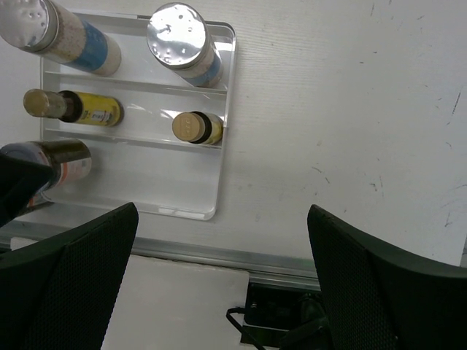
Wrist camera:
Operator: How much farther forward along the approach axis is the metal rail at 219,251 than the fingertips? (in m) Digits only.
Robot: 0.118
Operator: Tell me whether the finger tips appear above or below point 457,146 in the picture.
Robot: Below
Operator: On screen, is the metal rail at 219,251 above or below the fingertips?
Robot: Below
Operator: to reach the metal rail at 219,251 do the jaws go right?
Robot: No
